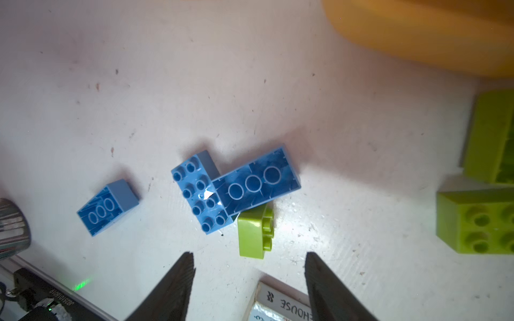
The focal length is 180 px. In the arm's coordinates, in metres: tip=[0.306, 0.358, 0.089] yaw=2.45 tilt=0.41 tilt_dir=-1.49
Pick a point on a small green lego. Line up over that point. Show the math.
Small green lego: pixel (254, 233)
Going straight down, the gripper lands at: (262, 220)
Error right in the image: about -0.006 m
Error up in the image: about -0.009 m
Image right, in the arm's axes = (cos(yaw), sin(yaw)) = (cos(2.45), sin(2.45)) = (-0.770, 0.638)
Image up, in the arm's axes = (-sin(yaw), cos(yaw)) = (-0.638, -0.770)
Move = error right * image right + error up * image up = -0.006 * (-0.770, 0.638) + (-0.009) * (-0.638, -0.770) = (0.010, 0.003) m
Target = tip + move = (0.306, 0.358) + (0.010, 0.003) = (0.316, 0.361) m
Length of the move = sqrt(0.010^2 + 0.003^2) = 0.010 m
Already lined up (within 0.02 m)? 0.010 < 0.02, so yes
